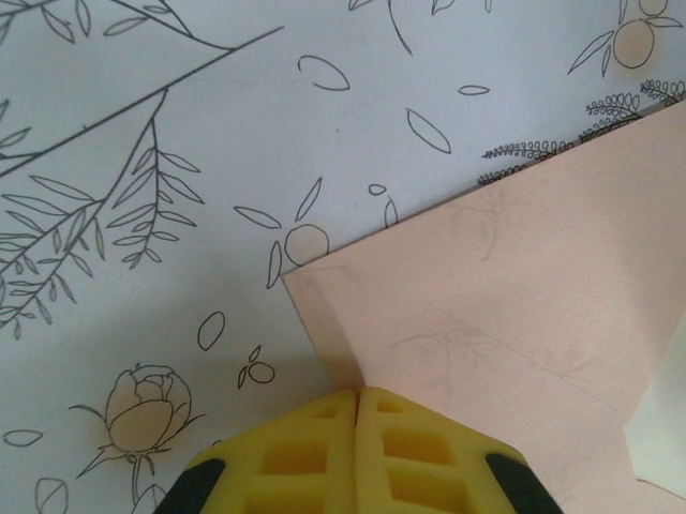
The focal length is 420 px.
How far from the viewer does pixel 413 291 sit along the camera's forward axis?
0.304 ft

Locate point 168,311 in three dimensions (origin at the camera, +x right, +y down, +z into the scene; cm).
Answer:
(-3.5, 1.0, 8.1)

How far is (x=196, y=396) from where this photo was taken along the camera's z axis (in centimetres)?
8.5

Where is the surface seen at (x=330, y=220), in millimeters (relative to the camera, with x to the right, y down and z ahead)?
(-3, -8, 86)

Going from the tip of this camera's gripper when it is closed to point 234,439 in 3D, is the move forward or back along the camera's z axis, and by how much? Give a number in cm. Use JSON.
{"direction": "back", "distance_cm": 2.3}

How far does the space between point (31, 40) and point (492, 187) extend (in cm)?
9.1

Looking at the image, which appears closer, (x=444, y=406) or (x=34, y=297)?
(x=34, y=297)

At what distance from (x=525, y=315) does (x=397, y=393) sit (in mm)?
37

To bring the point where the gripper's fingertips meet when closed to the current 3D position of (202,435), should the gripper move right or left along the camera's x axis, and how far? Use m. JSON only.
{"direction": "left", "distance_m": 0.032}

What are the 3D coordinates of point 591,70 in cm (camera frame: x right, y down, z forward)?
(5.6, -4.3, 9.5)

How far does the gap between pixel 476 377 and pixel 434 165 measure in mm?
51

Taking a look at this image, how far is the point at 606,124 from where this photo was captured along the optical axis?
9.8 cm

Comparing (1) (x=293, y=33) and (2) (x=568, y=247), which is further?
(2) (x=568, y=247)

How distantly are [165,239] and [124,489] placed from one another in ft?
0.173

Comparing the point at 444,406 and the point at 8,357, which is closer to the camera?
the point at 8,357

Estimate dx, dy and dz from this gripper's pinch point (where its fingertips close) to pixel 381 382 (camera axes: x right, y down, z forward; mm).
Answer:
(6, -6, 1)

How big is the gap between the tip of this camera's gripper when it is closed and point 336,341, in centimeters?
1.7

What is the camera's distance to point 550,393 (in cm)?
10.4

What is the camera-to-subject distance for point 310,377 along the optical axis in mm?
91

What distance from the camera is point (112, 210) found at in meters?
0.076

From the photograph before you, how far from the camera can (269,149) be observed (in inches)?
3.18

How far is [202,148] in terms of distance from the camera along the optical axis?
7.8cm

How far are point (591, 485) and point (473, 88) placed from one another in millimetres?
109

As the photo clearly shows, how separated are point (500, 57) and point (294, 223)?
0.057 m

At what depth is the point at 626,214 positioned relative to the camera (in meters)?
0.103
